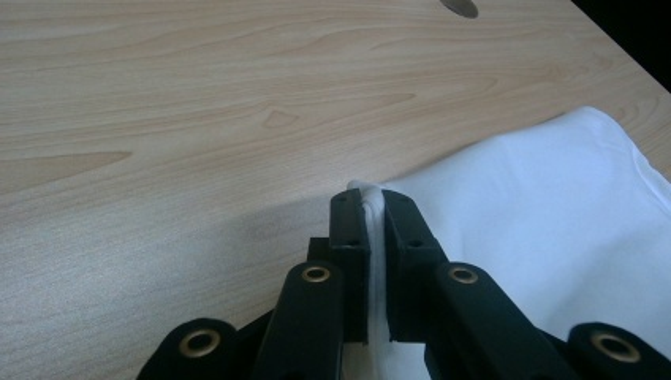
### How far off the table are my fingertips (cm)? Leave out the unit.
4.9

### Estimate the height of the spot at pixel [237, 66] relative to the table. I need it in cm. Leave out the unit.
0.0

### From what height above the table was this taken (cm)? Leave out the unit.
13.9

